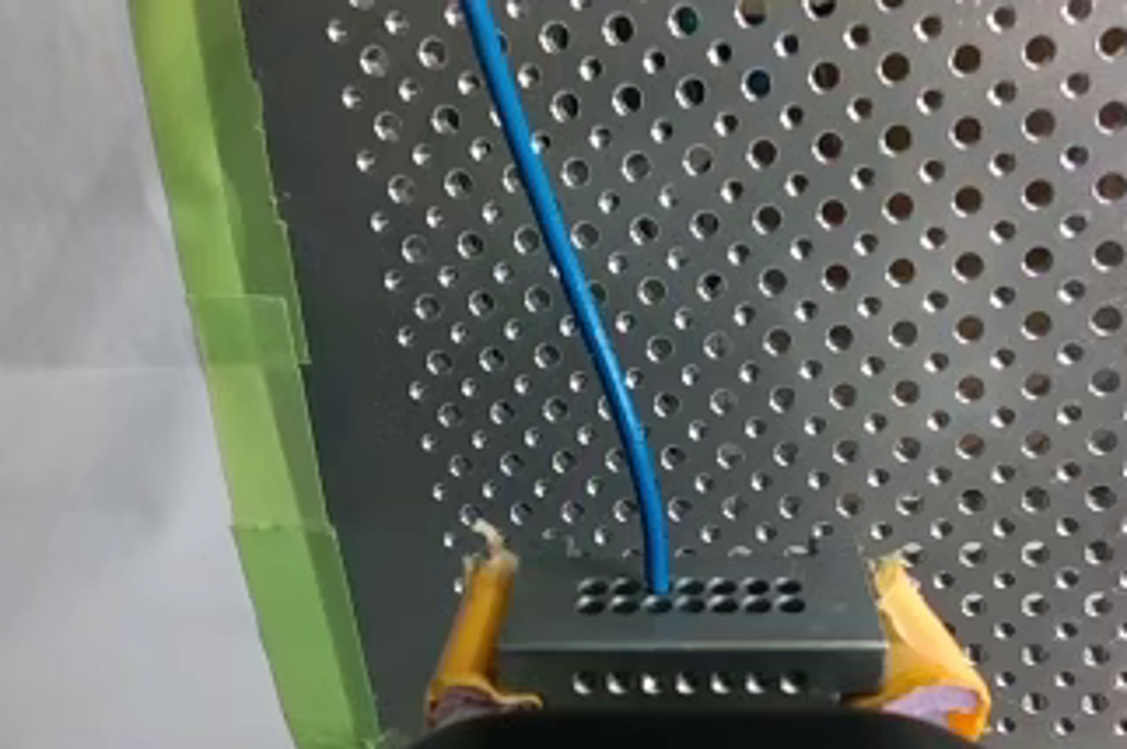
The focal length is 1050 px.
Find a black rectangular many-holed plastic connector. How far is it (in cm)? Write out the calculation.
Position in the image: (757, 638)
Edges: (505, 631), (880, 631)
Size in the image = 880 − 505 = 375 px
Real size ≈ 4.0 cm
Distance from the camera = focal length × real size / size in the image = 1050 × 4.0 / 375 = 11.2 cm
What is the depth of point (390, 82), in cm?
33.7
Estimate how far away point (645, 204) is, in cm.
33.6
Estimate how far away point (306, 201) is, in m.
0.357
